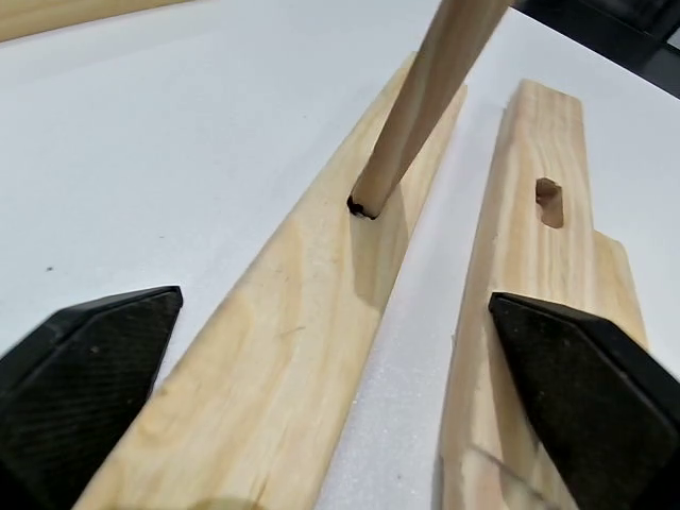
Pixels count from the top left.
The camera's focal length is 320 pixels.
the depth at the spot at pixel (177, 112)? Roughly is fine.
The depth of the spot at pixel (177, 112) is 15 centimeters.

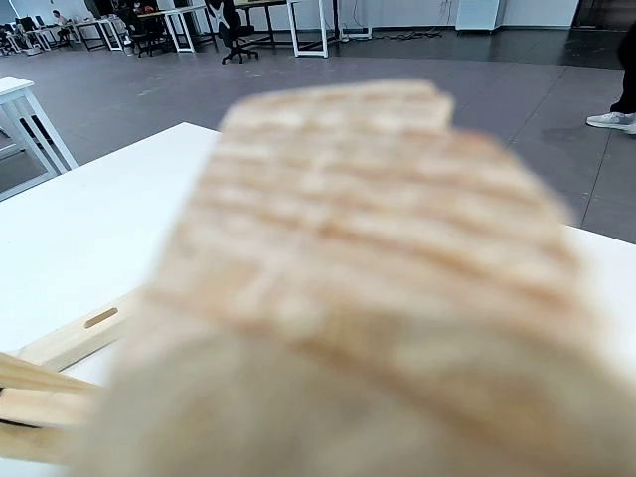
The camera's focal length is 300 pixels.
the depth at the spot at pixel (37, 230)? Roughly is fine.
The depth of the spot at pixel (37, 230) is 43 centimeters.

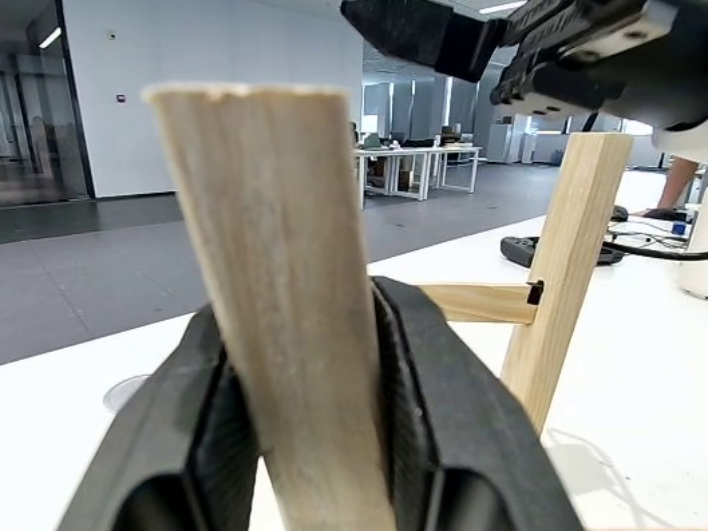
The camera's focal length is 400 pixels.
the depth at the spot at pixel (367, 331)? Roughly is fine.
The depth of the spot at pixel (367, 331) is 6 centimeters.

